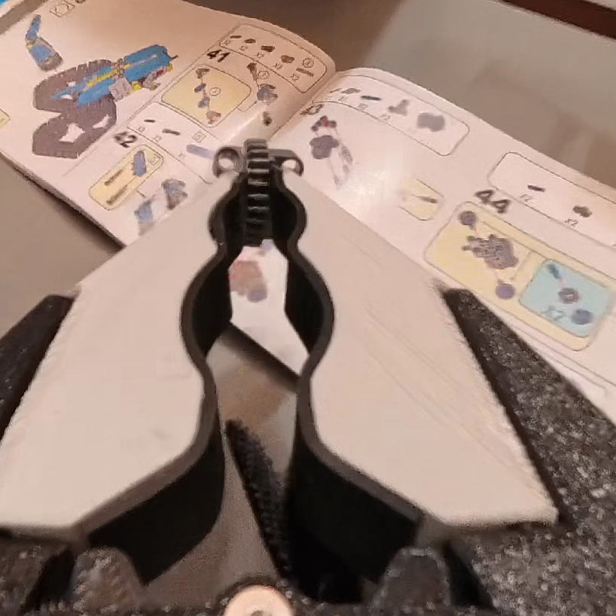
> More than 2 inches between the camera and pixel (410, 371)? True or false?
true
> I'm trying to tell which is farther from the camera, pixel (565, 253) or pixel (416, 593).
pixel (565, 253)
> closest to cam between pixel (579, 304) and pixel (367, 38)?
pixel (579, 304)
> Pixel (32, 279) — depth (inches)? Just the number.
9.6
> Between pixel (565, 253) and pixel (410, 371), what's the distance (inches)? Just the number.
6.2
